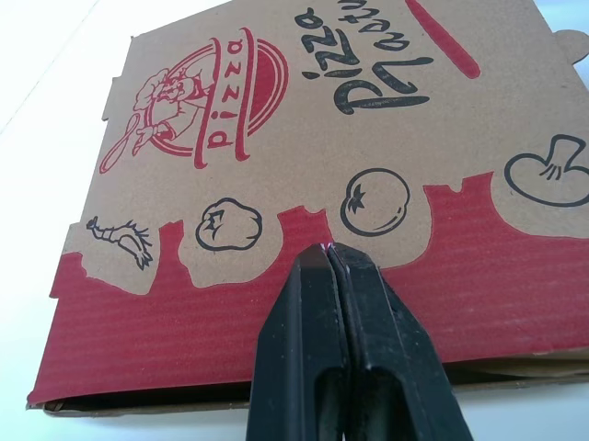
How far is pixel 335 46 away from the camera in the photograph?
145 millimetres

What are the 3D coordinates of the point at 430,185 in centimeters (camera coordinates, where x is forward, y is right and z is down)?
(10.6, 4.0, -1.0)

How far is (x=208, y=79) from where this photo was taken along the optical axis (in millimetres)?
165

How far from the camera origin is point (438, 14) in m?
0.137

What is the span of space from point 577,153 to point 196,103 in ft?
0.456

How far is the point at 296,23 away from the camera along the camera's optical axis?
0.160 meters

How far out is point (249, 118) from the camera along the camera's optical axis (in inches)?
5.67

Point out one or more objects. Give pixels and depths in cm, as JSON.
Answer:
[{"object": "pizza box", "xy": [368, 110], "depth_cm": 12.5}]

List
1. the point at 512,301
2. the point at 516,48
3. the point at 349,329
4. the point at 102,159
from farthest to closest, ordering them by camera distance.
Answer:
the point at 102,159 > the point at 516,48 > the point at 512,301 > the point at 349,329

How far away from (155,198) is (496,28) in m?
0.138

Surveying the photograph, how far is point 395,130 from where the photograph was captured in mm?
118

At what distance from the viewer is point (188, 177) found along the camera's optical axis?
5.58 inches

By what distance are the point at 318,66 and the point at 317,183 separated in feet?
0.179

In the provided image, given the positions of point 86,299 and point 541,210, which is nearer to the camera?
point 541,210

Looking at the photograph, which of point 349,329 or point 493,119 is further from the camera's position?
point 493,119

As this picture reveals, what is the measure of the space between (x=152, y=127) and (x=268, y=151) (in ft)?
0.213

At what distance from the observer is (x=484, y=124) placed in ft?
0.358

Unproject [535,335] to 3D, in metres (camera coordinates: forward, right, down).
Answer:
(0.081, 0.055, 0.026)
